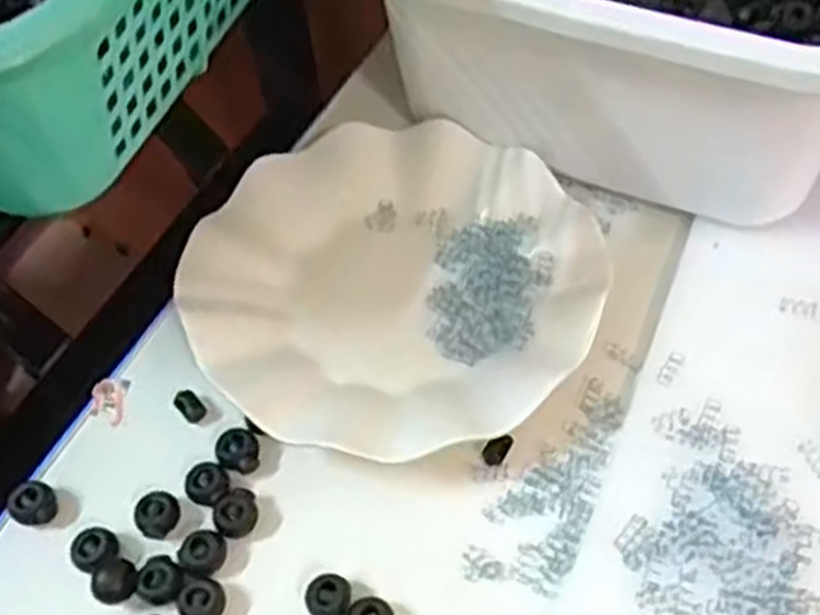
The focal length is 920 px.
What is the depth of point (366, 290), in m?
0.407
